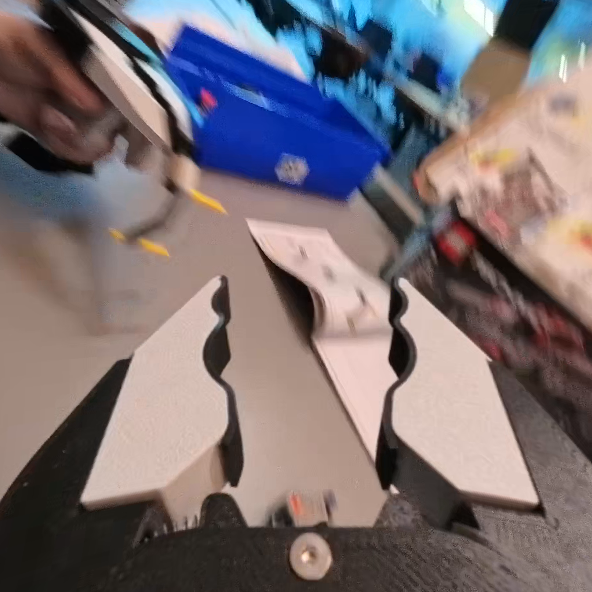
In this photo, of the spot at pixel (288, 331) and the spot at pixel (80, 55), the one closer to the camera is the spot at pixel (80, 55).
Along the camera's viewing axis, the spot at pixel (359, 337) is 358 mm out.
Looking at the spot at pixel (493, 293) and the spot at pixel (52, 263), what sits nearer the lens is the spot at pixel (52, 263).
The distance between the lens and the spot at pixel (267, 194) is 494 mm.
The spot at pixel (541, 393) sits 301 mm from the camera.
